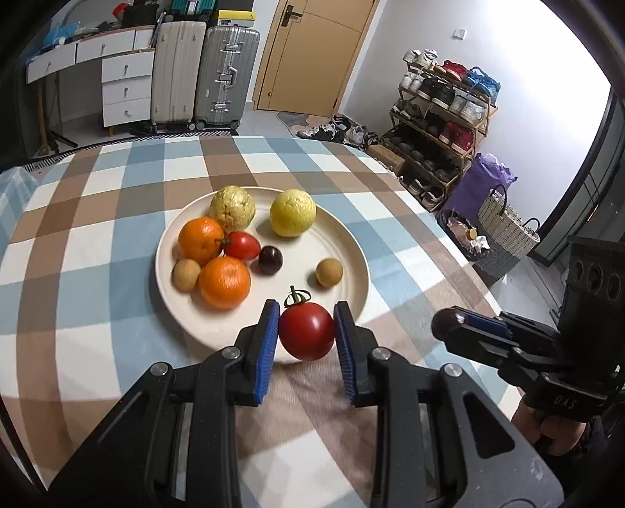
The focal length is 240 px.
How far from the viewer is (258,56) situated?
1.551 metres

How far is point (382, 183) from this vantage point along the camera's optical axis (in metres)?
0.449

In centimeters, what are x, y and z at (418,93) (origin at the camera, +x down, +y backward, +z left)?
(-99.4, -122.2, -73.7)

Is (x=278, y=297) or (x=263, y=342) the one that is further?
(x=278, y=297)

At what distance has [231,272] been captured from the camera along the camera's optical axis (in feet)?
0.572

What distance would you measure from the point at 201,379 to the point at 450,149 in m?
1.610

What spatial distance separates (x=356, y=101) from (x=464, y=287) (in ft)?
7.955

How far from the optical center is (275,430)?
13.3 centimetres

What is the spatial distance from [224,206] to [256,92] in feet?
7.012

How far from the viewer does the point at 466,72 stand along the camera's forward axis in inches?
37.64

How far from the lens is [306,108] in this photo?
7.149 feet

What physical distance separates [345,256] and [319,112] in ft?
8.132

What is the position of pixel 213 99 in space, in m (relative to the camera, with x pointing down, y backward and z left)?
(-0.944, -1.273, 0.604)

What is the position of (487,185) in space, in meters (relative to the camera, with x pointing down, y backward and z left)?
(-0.323, -1.015, -0.993)

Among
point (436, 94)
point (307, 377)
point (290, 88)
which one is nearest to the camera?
point (307, 377)

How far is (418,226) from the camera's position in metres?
0.378

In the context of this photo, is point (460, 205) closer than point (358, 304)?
No

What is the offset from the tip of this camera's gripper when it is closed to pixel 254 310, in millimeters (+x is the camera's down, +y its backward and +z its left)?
(20, -64, 44)

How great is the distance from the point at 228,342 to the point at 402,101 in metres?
1.848

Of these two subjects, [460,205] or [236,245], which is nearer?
[236,245]

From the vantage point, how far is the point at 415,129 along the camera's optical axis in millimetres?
1543

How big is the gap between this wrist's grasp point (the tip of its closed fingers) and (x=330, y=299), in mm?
98

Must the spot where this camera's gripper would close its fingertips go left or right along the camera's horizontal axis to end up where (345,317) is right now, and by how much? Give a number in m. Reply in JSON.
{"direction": "right", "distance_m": 0.018}

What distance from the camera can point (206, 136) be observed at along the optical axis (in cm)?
39.4

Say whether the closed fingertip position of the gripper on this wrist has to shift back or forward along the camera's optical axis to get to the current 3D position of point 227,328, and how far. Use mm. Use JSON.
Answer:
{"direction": "forward", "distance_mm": 45}

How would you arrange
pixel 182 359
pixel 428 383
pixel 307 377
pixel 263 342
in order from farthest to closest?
pixel 307 377 → pixel 182 359 → pixel 263 342 → pixel 428 383
